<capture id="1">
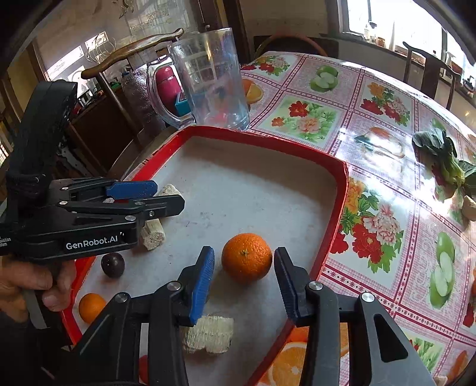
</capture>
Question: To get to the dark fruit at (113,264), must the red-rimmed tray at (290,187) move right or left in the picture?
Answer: left

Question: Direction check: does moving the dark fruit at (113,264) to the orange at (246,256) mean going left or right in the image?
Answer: right

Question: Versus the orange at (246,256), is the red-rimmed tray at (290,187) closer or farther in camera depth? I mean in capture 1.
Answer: farther

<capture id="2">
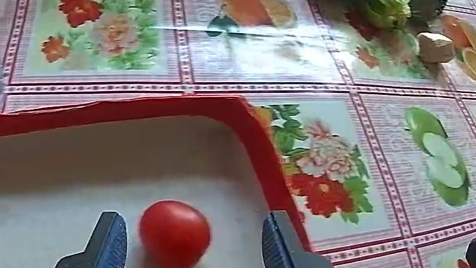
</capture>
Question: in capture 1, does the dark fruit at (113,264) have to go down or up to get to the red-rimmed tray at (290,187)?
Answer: up

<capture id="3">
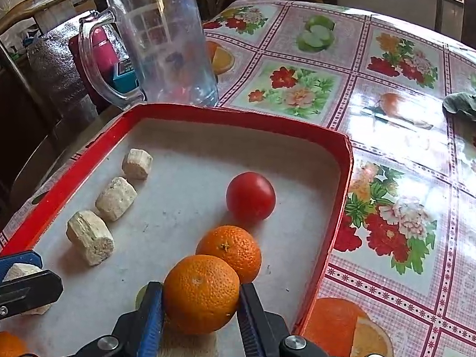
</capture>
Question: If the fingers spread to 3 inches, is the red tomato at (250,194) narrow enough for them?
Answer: yes

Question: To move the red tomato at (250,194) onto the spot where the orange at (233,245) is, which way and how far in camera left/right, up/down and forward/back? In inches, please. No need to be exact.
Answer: left: 1 inch, down: 1 inch, back: 1 inch

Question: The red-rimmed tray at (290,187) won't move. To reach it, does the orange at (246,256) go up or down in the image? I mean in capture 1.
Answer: up

